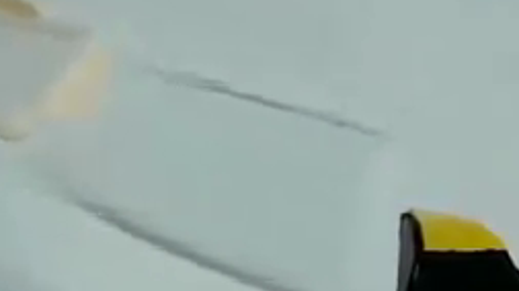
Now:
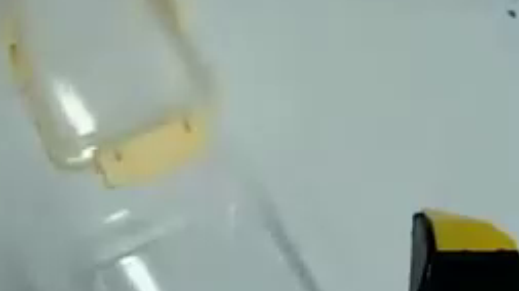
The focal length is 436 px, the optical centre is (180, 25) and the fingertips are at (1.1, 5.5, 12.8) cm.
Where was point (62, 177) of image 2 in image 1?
[20, 143]
